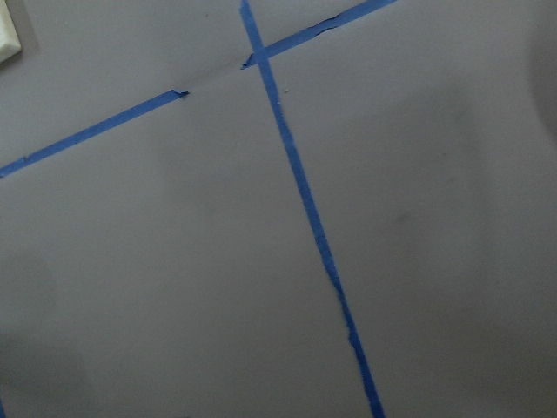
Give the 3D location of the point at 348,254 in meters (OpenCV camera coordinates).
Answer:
(0.058, 0.040, 0.340)

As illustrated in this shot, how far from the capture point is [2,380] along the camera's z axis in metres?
0.43

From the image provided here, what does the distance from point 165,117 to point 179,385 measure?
9.96 inches

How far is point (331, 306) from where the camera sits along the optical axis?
0.35 m

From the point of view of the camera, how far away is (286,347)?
0.36m

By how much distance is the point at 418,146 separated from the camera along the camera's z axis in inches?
12.67

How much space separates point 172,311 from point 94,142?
0.586ft

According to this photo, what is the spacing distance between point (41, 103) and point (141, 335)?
0.25 metres

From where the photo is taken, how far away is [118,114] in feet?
1.25

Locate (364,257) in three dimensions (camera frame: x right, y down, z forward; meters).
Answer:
(0.071, 0.042, 0.337)

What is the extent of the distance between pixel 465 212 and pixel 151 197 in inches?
10.75

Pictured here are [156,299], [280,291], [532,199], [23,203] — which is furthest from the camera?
[23,203]

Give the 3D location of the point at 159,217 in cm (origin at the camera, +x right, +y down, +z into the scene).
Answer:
(-11.2, 0.9, 37.7)

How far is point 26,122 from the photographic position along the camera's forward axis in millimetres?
403

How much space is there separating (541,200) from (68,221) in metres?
0.42

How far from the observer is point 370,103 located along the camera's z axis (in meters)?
0.33

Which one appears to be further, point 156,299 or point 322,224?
point 156,299

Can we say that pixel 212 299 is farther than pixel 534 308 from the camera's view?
Yes

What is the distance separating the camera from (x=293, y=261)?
351mm

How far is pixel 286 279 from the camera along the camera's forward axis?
35.3 centimetres

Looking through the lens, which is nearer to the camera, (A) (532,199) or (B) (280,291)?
(A) (532,199)

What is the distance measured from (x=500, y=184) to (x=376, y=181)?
9.3 cm

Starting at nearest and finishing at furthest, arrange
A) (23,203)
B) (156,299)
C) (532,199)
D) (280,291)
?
1. (532,199)
2. (280,291)
3. (156,299)
4. (23,203)
